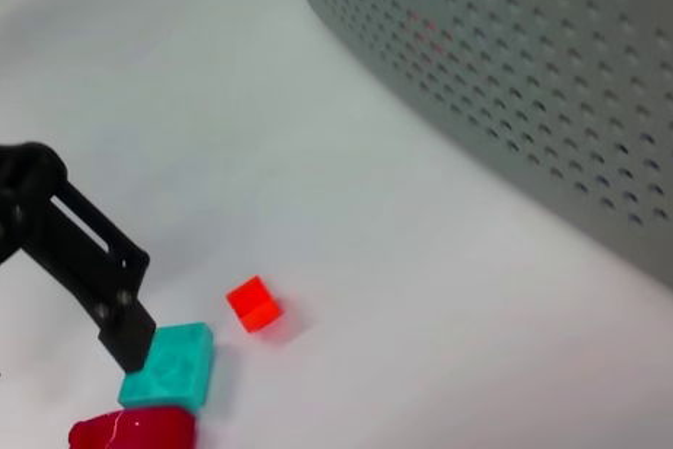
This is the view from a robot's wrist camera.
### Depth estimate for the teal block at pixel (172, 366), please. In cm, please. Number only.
33.3

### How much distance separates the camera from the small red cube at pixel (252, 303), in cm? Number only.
33.6

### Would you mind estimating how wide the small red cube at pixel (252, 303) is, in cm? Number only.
1.6

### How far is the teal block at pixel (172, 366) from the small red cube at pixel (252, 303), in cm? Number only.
3.8

